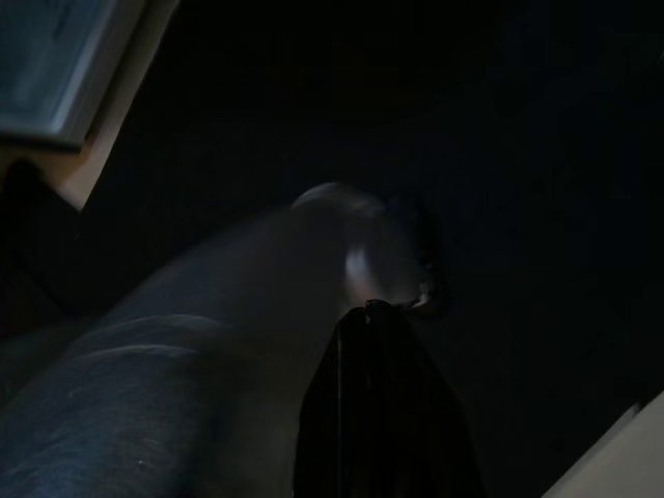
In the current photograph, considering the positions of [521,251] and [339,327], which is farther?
[521,251]

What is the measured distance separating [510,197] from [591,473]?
40.4cm

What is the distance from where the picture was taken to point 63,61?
690 mm

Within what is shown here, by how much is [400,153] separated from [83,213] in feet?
1.980

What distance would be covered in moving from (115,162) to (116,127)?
0.065 meters

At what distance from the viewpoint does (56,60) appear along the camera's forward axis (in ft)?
2.258

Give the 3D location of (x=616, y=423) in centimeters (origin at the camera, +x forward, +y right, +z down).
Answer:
(58.5, 39.9, 25.4)

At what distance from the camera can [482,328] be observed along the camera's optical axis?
605 mm

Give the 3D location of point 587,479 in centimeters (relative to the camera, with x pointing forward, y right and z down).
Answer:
(58.8, 36.0, 33.4)

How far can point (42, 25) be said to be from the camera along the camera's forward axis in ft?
2.218

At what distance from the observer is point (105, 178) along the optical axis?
2.530 ft

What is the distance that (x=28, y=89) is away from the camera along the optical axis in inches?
27.68

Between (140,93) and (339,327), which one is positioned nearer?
(339,327)

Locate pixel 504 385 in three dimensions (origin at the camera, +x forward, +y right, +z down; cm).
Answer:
(60.5, 25.0, 20.7)

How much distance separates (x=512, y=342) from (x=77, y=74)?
81.0cm

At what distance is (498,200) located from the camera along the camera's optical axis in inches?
23.38

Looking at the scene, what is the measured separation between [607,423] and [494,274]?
0.844ft

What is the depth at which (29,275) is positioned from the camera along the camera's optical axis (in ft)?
2.788

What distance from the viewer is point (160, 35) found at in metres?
0.731

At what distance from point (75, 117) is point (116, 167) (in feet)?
0.344

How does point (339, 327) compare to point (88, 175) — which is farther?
point (88, 175)
